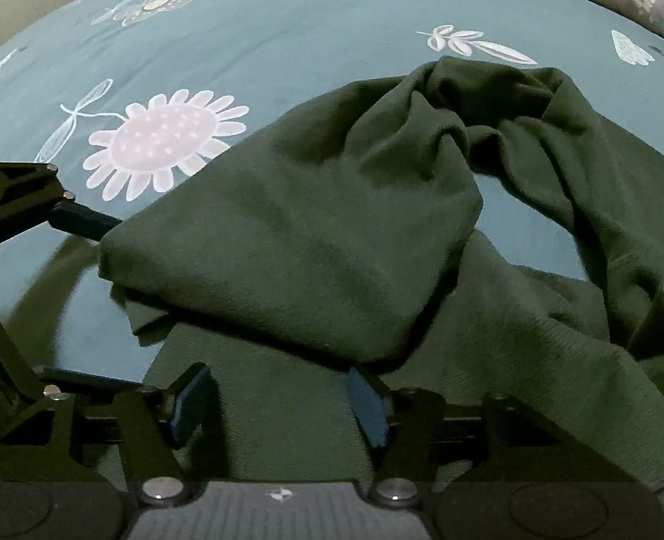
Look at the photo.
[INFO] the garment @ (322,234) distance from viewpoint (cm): 16.7
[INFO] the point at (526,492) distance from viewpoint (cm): 5.1
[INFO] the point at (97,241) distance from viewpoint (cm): 21.5
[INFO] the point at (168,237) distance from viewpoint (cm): 16.7
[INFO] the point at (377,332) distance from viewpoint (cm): 15.3
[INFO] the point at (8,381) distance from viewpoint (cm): 10.4
